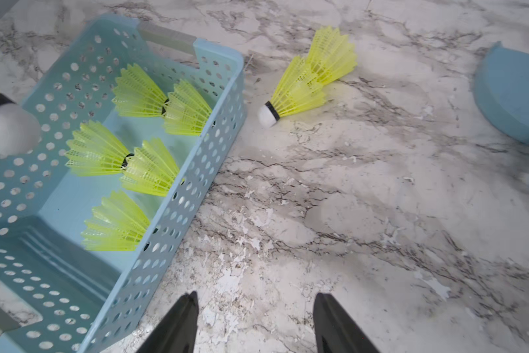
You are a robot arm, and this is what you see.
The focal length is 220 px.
Q1. Give the horizontal offset in the image from the fingertips to the neon yellow shuttlecock located at (117, 225). A rough figure will do.
A1. 13 centimetres to the left.

Q2. Is the light blue storage box located at (12, 210) to the gripper's left or to its right?
A2. Left.

Q3. If we only count the gripper's forward direction, how far is the neon yellow shuttlecock located at (117, 225) from the fingertips? A rough figure will do.
A3. 11 centimetres.

